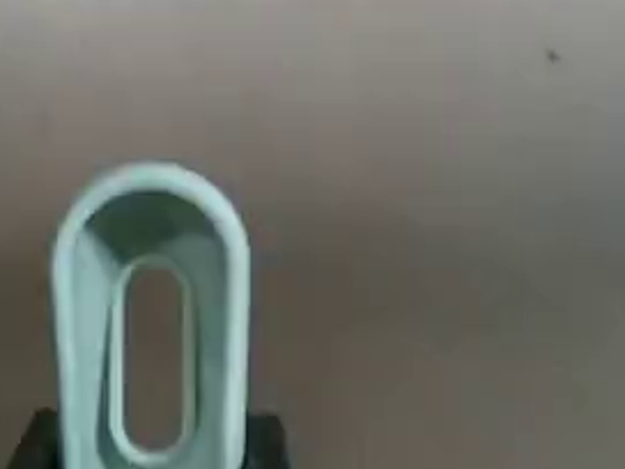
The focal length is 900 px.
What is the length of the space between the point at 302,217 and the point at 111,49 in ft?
0.256

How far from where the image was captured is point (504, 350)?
284mm

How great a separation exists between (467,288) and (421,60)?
7.1cm

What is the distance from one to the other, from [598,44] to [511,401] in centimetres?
11.3

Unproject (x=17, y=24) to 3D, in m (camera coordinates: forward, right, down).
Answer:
(0.263, -0.091, -0.065)

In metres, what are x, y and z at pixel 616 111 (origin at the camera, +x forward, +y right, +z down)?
(0.285, 0.093, -0.038)

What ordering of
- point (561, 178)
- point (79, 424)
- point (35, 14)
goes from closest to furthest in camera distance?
point (79, 424) < point (35, 14) < point (561, 178)

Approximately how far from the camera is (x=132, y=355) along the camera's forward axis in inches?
10.61

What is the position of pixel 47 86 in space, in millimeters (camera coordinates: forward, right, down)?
(265, -82, -45)

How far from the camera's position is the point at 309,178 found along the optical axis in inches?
10.84

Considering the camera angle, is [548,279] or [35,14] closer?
[35,14]

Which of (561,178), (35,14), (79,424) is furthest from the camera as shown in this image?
(561,178)

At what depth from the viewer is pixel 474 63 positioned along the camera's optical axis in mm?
280

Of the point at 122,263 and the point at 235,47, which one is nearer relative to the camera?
the point at 122,263

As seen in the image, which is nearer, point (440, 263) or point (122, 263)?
point (122, 263)

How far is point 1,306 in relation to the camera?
0.266m

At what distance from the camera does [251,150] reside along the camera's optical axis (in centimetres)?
27.3

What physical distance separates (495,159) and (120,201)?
0.533 ft

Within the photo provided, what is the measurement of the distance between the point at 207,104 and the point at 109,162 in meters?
0.035

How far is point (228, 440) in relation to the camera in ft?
0.483

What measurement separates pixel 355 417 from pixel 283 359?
28 mm

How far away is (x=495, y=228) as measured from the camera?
0.926 feet

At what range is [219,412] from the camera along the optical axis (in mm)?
149
